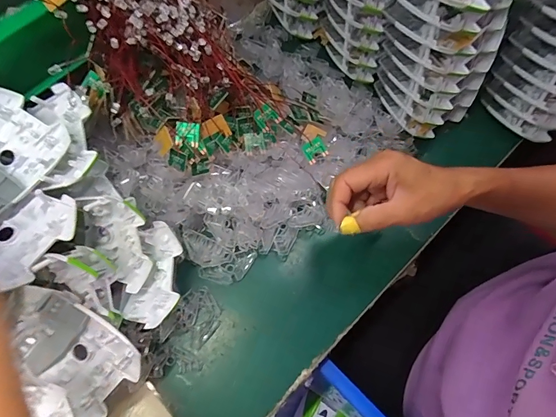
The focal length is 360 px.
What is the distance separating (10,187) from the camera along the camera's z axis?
0.340m

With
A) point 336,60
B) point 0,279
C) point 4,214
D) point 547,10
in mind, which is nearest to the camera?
point 0,279

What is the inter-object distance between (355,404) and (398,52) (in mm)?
412

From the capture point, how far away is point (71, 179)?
344 mm

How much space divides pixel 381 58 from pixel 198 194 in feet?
0.951

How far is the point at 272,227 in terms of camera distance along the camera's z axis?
417 millimetres

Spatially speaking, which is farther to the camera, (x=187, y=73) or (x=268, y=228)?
(x=268, y=228)

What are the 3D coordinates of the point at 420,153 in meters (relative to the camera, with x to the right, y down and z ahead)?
(0.186, -0.071, 0.476)

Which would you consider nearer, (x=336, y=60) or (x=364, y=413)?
(x=364, y=413)

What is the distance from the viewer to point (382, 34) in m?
0.446

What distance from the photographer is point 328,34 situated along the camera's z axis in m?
0.508

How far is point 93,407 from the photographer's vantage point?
0.324 m

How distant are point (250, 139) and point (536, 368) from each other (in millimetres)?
344

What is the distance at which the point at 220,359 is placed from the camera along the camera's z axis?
0.388m

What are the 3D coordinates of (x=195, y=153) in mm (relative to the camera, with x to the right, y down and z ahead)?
(-91, -60, 401)

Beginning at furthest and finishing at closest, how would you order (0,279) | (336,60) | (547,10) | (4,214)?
(336,60) > (547,10) > (4,214) > (0,279)

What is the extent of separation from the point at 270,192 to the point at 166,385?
0.761 ft

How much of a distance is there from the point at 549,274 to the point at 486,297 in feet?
0.251

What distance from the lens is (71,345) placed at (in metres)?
0.334

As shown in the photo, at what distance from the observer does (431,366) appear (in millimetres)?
459

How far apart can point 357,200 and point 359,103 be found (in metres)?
0.182

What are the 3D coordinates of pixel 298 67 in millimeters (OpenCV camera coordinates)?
(28, -194, 505)

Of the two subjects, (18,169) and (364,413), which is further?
(364,413)
